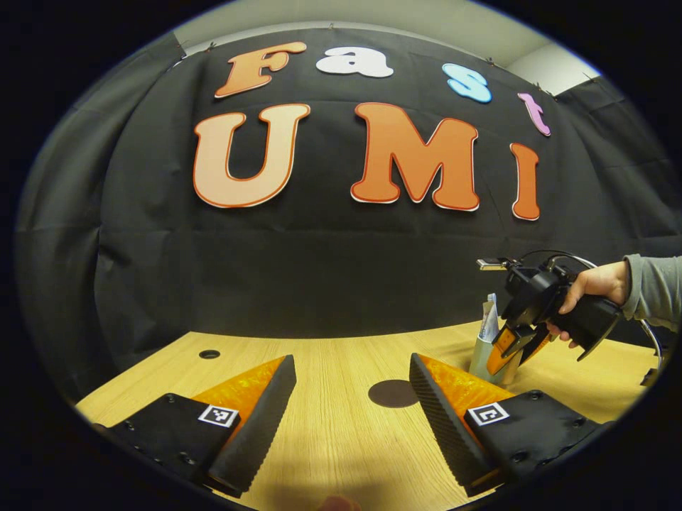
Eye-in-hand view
Question: How far is the point at (x=413, y=120) located from the point at (x=434, y=231), in meters? Format: JSON
Answer: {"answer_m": 0.361}

Question: Out of the point at (x=413, y=120) and the point at (x=201, y=388), which is closer in? Format: JSON
Answer: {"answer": "point at (x=201, y=388)"}

Question: Give an estimate of the distance between the point at (x=364, y=233) and the point at (x=204, y=155). In meters, please. Format: JSON
Answer: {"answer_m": 0.472}

Question: If I drew a straight line from the point at (x=201, y=388) to the point at (x=258, y=361), how long would it be, in meters? Format: JSON
Answer: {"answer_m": 0.163}

Question: Estimate the distance between the camera and the point at (x=434, y=231). In meters, please. Format: JSON
Answer: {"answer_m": 0.559}

